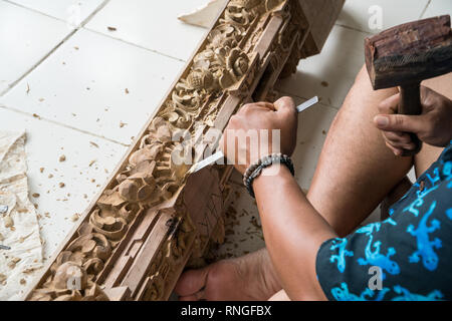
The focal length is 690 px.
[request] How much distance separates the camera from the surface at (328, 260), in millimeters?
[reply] It's about 786 mm away.
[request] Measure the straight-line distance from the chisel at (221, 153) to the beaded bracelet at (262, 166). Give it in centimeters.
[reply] About 11.0 cm apart.
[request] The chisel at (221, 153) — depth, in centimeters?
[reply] 99.6 cm or so.
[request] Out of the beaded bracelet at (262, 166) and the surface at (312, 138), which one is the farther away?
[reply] The surface at (312, 138) is deeper.
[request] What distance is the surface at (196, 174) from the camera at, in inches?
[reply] The camera is 41.9 in from the surface at (196, 174).
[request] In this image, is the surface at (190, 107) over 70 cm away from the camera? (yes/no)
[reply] Yes
